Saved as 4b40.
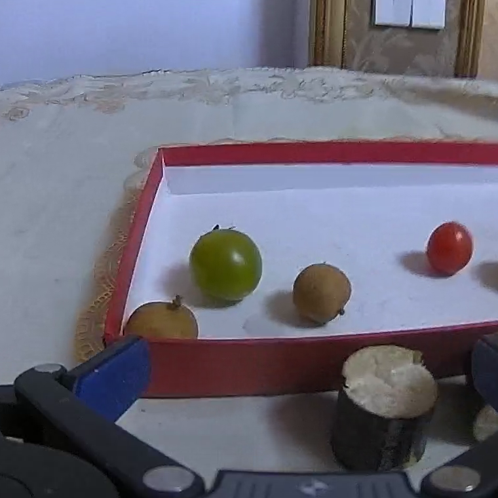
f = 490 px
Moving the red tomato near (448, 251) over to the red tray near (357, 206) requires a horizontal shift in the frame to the left.
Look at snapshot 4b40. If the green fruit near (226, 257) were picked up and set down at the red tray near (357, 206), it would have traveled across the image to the right.
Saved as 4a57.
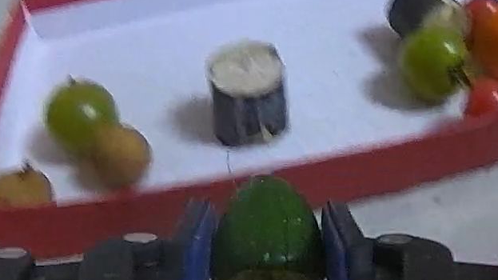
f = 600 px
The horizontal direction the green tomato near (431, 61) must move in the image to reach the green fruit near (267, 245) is left.
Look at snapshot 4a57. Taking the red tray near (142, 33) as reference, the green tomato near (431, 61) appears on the right side in the photo.
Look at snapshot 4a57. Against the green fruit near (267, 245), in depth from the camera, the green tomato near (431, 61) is farther.
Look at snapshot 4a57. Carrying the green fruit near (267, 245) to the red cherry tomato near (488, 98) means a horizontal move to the right in the frame.
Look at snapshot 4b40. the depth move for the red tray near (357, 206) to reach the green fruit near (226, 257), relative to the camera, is closer
